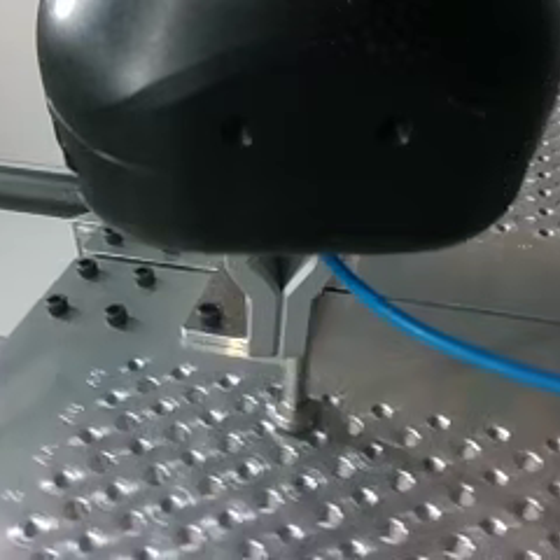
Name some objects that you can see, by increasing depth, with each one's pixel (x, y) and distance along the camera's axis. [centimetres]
1. black screw: [208, 313], 29.9 cm
2. black screw: [117, 318], 31.0 cm
3. black screw: [57, 306], 31.7 cm
4. black screw: [143, 276], 33.0 cm
5. black screw: [87, 269], 33.8 cm

